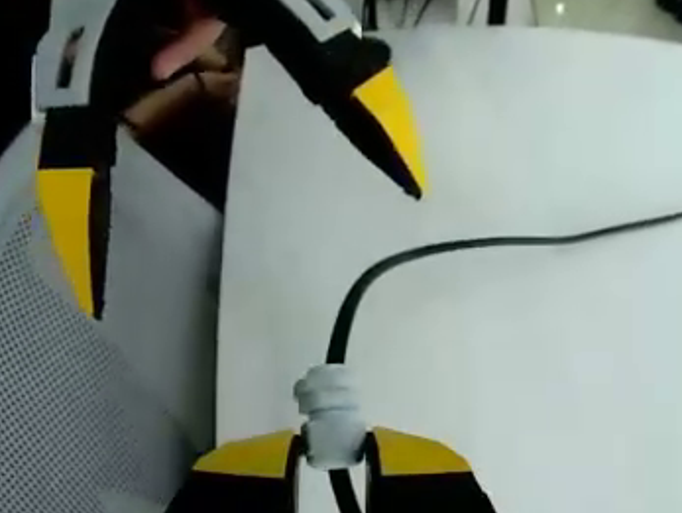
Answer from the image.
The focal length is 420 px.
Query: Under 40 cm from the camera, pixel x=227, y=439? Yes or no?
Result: yes
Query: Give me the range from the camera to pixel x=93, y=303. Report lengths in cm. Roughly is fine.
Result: 12 cm
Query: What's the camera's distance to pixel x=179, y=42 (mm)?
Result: 157 mm
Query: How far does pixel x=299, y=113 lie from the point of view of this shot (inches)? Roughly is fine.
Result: 16 in
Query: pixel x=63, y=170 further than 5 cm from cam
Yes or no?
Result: yes
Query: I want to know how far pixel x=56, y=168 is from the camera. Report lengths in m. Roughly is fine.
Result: 0.11 m
